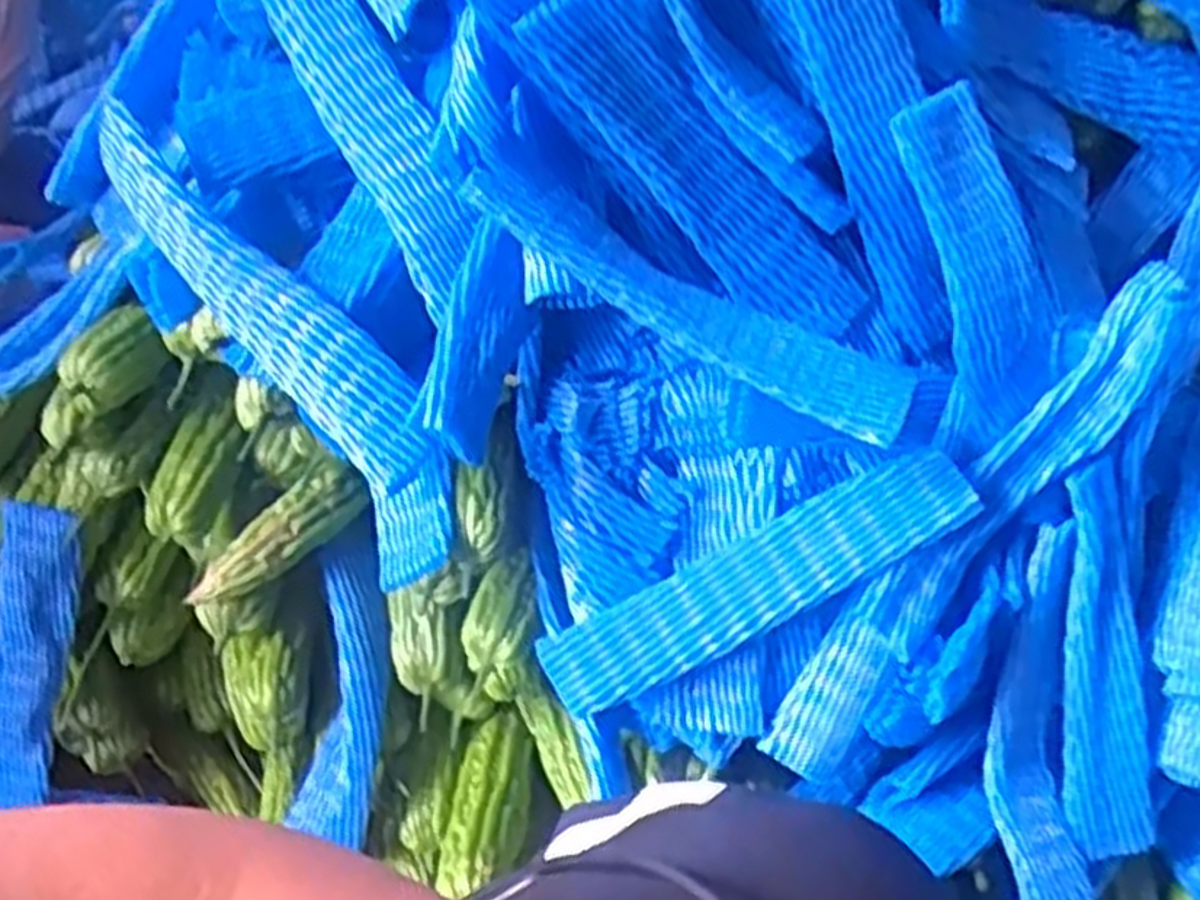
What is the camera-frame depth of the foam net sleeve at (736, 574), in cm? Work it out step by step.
Edges: (555, 691), (963, 475)
Physical size parallel to the image plane ≈ 25.1 cm
Size in pixels = √((963 - 555)² + (691 - 475)²) = 462 px
Focal length ≈ 1160 px
Depth = focal length · physical size / size in pixels = 1160 · 25.1 / 462 = 63.0 cm
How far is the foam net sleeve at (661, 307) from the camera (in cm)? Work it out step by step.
Edges: (460, 188), (907, 418)
Physical size parallel to the image plane ≈ 25.4 cm
Size in pixels = √((907 - 460)² + (418 - 188)²) = 503 px
Depth = focal length · physical size / size in pixels = 1160 · 25.4 / 503 = 58.6 cm
